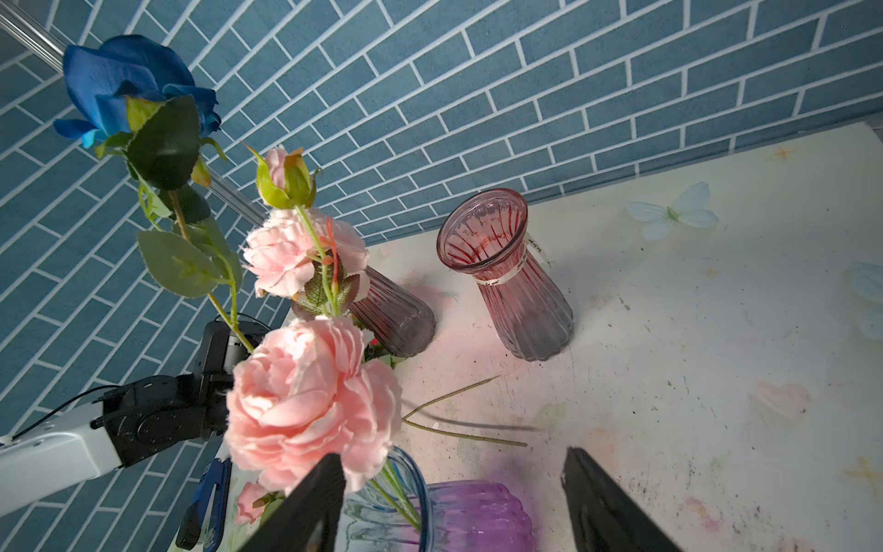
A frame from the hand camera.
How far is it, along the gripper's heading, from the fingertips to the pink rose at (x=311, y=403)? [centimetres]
2.8 centimetres.
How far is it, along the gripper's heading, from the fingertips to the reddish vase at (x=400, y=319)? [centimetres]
36.6 centimetres.
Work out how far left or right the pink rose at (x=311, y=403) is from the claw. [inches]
2.1 inches left.
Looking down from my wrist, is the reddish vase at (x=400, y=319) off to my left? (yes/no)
Yes.
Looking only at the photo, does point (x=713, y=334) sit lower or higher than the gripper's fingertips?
Higher.
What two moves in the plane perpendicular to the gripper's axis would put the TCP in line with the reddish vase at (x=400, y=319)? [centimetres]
7.3 centimetres left; 18.0 centimetres down.
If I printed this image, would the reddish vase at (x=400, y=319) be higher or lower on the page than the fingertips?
Higher.
